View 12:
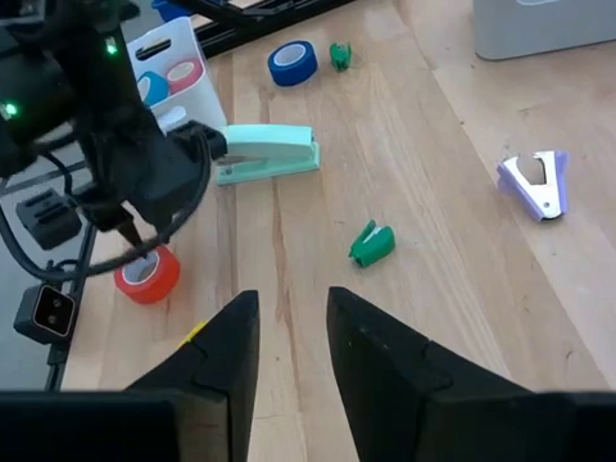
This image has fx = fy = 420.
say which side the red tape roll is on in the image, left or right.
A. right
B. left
B. left

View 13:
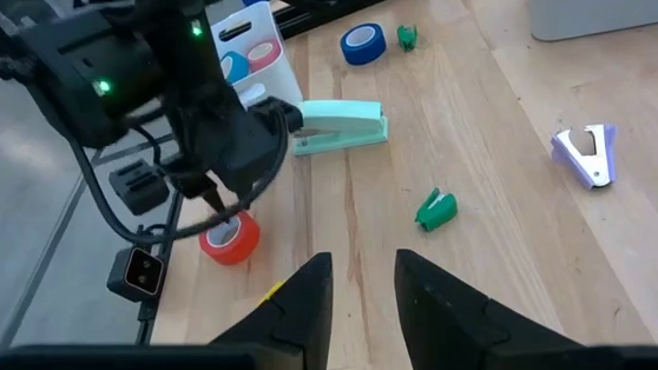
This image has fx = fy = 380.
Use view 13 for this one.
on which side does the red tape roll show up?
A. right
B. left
B. left

